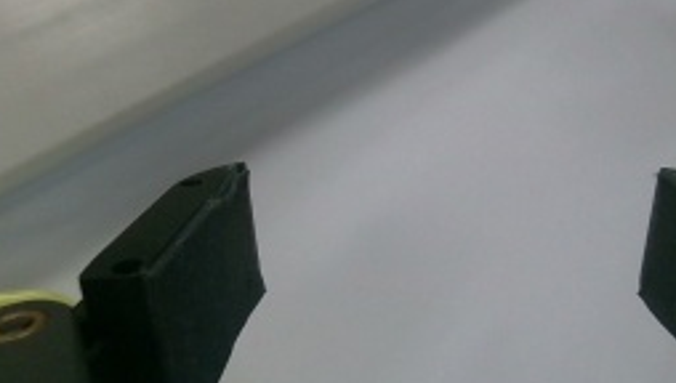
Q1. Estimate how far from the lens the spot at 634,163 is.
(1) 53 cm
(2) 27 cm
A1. 2

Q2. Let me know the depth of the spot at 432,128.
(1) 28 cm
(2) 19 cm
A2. 1

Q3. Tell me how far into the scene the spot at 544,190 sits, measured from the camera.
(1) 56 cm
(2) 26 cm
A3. 2

